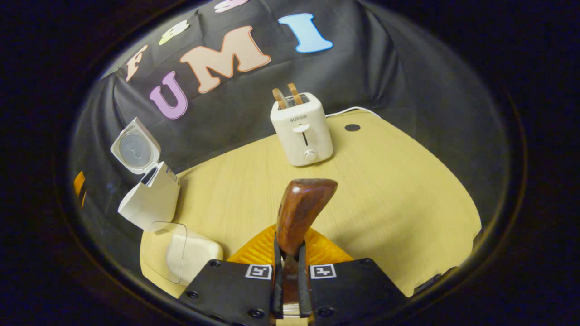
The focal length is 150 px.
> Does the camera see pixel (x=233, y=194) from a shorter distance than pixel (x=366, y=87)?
Yes.
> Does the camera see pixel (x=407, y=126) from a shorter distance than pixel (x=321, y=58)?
No.
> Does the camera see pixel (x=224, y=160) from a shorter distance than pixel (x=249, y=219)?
No.
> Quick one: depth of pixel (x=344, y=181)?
30.9 cm.
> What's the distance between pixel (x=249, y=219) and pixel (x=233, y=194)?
11.9 cm.
